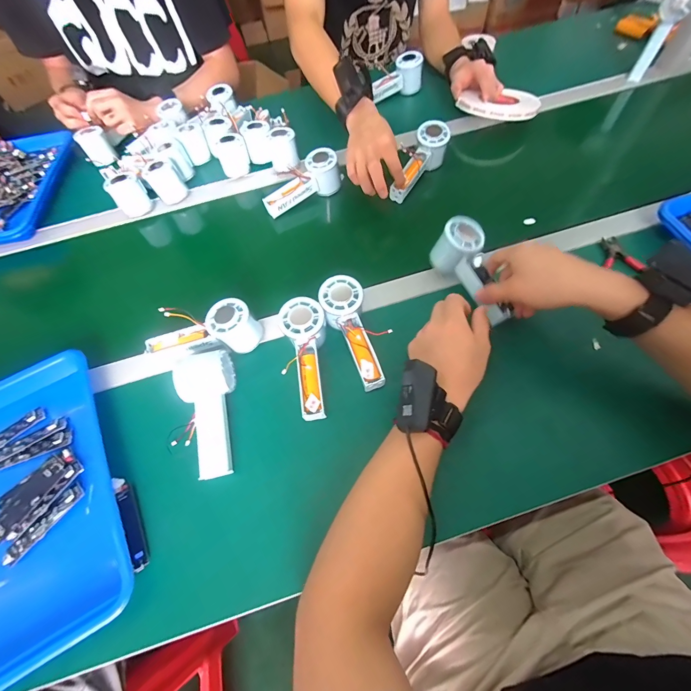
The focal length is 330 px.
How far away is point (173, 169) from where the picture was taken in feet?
1.995

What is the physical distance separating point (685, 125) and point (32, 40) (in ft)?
5.103

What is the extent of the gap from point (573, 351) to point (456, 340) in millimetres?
207

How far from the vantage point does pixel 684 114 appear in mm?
752

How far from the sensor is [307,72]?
59.9 centimetres

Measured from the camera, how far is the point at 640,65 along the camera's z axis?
2.321 ft

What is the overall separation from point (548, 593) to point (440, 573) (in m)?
0.148

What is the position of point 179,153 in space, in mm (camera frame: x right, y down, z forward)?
(-324, -374, 642)

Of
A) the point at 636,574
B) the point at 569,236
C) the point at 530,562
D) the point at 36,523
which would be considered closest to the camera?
the point at 36,523

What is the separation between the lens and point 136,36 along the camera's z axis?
2.568 ft

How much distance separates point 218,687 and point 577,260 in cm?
115.9

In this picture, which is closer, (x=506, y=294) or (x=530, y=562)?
(x=506, y=294)

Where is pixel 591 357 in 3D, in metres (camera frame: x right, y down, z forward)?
(0.326, 0.017, 0.438)

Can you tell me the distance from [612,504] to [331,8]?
1.119 meters

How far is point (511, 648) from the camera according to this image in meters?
0.396

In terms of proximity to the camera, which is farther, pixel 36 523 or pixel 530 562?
pixel 530 562

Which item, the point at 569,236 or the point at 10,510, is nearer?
the point at 10,510

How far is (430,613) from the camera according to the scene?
45.4cm

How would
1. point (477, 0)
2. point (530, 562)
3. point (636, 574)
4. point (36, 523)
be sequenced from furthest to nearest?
point (477, 0) > point (530, 562) > point (636, 574) > point (36, 523)

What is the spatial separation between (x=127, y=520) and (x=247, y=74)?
195.9cm

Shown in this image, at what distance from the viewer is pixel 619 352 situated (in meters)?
0.420

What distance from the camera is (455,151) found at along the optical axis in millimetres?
738

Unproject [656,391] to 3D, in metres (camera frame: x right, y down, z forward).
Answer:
(0.381, 0.057, 0.404)
